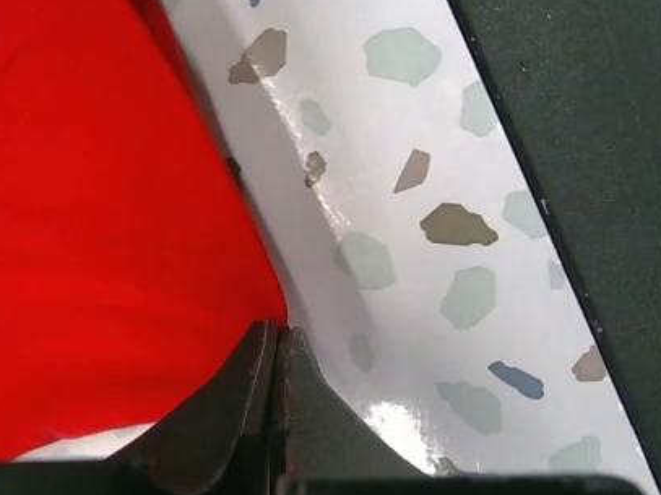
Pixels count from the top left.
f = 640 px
Camera-to-surface at x=536, y=297 range? Round it.
Answer:
18 centimeters
Tell me the distance from the viewpoint to the surface at x=108, y=318. Round it.
Answer:
19 centimeters
Compute the depth of the surface at x=488, y=67 in camera coordinates. Round it.
Answer:
17 centimeters
Q: distance between the surface at x=146, y=372 and the surface at x=403, y=213? Round it.
Answer:
9 centimeters
Distance of the surface at x=146, y=372 from camera < 30 centimeters? (Y/N)
Answer:
Y
